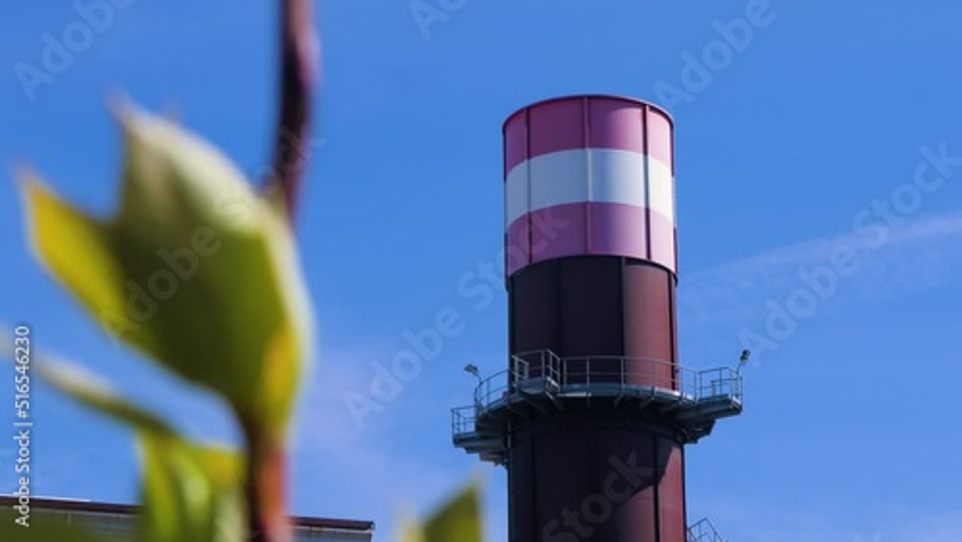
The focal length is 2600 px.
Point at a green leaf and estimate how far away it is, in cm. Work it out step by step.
Pixel: (187, 270)
Endpoints: (29, 173), (295, 396)
Span in the image = √((295 - 29)² + (396 - 173)²) = 347 px
Real span ≈ 4.5 cm
Depth = focal length × real span / span in the image = 2600 × 4.5 / 347 = 33.7 cm
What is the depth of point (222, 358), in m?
0.34
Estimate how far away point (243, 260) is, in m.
0.34
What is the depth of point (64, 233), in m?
0.34
